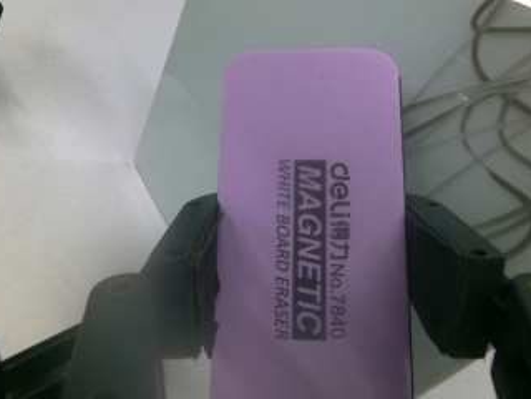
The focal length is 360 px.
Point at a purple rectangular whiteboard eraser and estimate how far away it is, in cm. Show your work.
Pixel: (312, 301)
Edge pixels: (221, 224), (404, 224)
Size in the image = 404 - 221 = 183 px
Physical size ≈ 4.2 cm
Depth = focal length × physical size / size in the image = 360 × 4.2 / 183 = 8.3 cm
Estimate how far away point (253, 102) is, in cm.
8.9
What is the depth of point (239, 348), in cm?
8.2
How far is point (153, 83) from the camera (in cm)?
32.5
